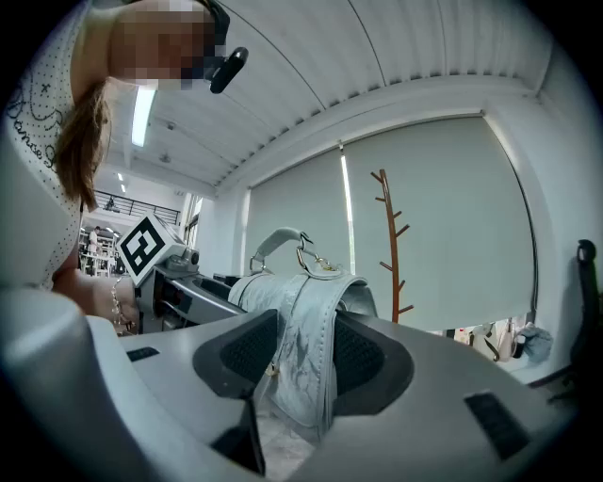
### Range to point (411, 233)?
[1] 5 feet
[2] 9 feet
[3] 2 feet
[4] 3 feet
[4] 3 feet

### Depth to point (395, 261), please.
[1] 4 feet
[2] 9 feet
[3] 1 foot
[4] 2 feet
[4] 2 feet

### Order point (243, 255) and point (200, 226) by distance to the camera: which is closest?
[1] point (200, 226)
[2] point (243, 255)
[2] point (243, 255)

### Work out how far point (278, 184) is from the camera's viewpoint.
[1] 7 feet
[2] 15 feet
[1] 7 feet

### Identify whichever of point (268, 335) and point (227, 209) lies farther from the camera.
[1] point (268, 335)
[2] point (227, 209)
[2] point (227, 209)

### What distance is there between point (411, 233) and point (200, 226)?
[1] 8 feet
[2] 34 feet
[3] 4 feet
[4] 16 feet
[4] 16 feet

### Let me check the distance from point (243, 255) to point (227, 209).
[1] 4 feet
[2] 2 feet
[1] 4 feet

